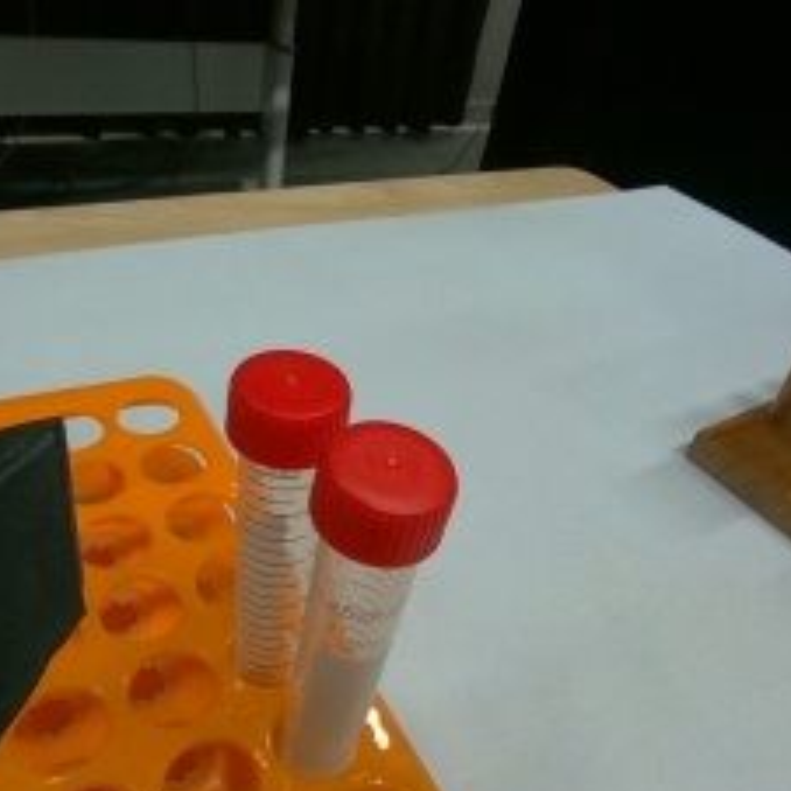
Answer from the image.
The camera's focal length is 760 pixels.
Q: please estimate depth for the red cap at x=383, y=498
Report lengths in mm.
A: 106 millimeters
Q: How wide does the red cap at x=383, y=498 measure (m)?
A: 0.019 meters
